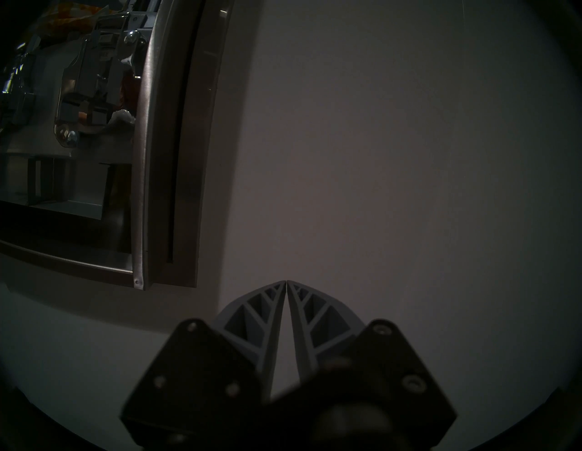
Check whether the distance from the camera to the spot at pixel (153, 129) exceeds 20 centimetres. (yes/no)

No

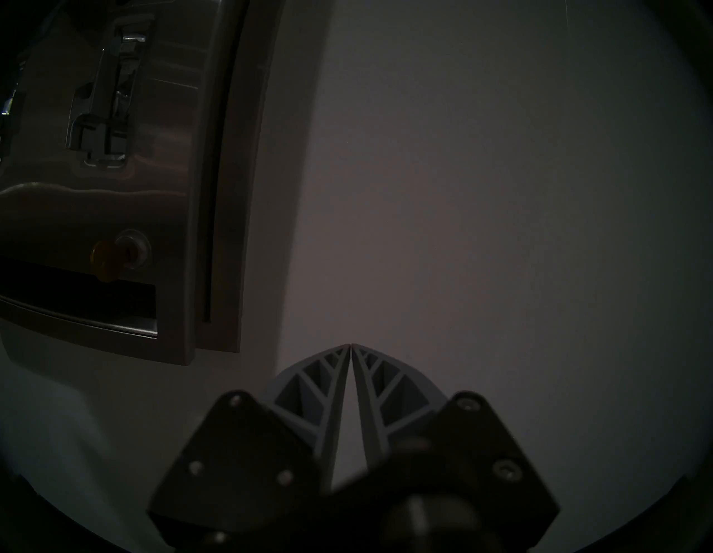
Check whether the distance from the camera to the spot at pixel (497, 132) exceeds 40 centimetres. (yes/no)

No

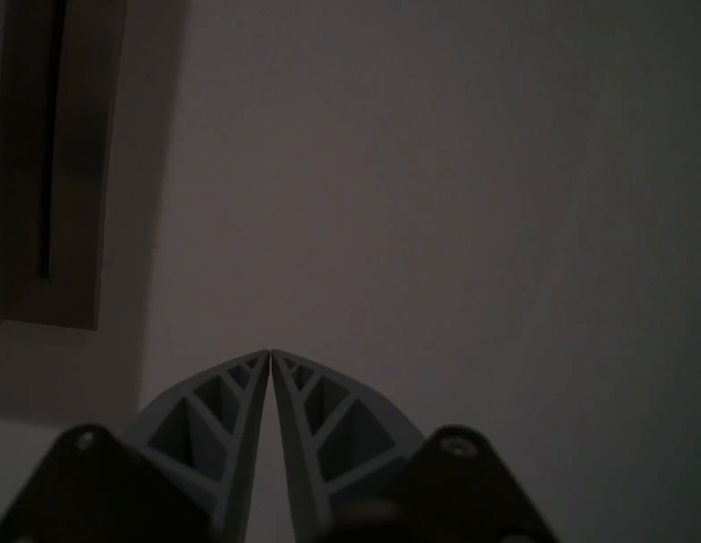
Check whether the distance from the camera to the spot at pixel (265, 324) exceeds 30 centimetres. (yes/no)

No

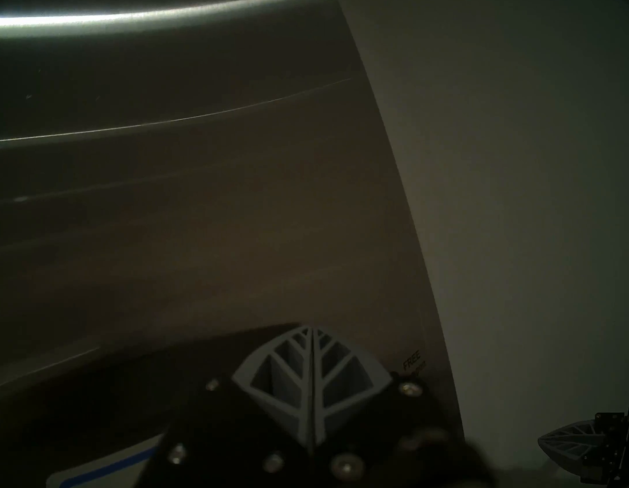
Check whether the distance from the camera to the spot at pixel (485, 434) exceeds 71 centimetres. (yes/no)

No

